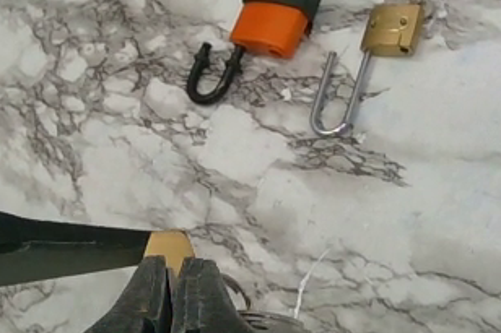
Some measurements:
Query: Suppose the fingers open to 1 cm. Is the small rectangular brass padlock seen at <392, 26> narrow enough to slip between them?
Result: No.
Query: the spot where the small rectangular brass padlock seen at <392, 26> is: what camera-relative move (left/right, up/down, forward/back) gets the orange-bodied padlock seen at <280, 0> there? No need to be exact.
Result: Right: 6 cm, down: 2 cm, back: 3 cm.
